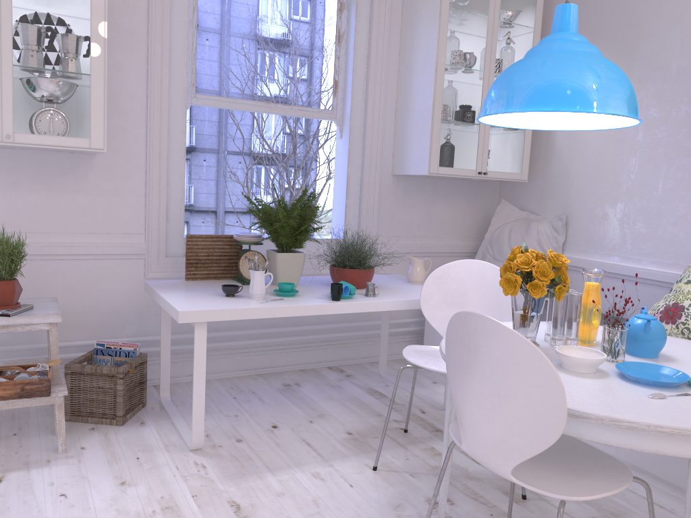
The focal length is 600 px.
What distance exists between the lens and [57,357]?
8.43 feet

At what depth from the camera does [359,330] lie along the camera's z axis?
13.0 feet

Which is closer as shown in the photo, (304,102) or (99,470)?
(99,470)

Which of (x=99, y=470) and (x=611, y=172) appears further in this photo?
(x=611, y=172)

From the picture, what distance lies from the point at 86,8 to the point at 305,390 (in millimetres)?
2164

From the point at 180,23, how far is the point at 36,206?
1217mm

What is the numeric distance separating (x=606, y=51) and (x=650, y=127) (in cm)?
58

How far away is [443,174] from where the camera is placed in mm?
3641

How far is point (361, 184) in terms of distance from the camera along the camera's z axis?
3854 millimetres

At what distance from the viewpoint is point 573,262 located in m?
3.77

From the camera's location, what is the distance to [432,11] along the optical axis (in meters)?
3.52

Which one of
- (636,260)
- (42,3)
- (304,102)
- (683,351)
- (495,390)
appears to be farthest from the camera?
(304,102)

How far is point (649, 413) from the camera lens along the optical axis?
4.79ft

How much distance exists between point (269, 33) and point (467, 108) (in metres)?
1.28

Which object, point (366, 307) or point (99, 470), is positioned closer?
point (99, 470)

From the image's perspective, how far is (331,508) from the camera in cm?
212

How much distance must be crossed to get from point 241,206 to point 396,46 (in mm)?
3551

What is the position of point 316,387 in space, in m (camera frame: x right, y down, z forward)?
(-0.17, 0.73, 3.40)

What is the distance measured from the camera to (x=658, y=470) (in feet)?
8.25

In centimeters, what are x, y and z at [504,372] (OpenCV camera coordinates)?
(38, 27, 143)

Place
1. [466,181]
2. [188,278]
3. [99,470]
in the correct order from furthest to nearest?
1. [466,181]
2. [188,278]
3. [99,470]

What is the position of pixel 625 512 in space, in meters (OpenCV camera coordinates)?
(1.04, 0.94, 2.21)

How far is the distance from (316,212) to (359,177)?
86cm
